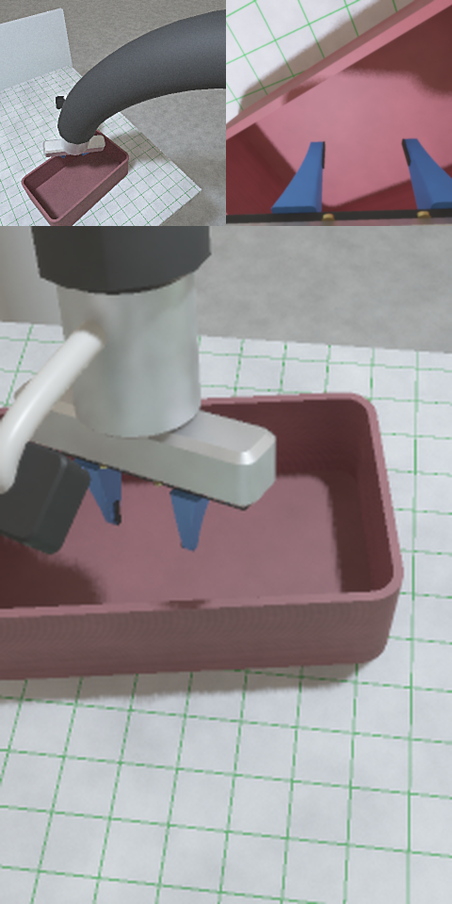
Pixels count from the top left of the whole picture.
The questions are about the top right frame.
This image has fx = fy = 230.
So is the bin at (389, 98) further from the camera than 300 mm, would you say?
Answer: No
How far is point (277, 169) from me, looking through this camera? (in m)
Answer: ~0.252 m
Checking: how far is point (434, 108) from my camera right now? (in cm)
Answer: ~19.5 cm
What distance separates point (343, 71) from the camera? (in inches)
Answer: ~7.7 in
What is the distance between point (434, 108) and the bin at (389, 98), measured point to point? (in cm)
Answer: ~3.8 cm
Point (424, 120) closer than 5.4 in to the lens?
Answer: No
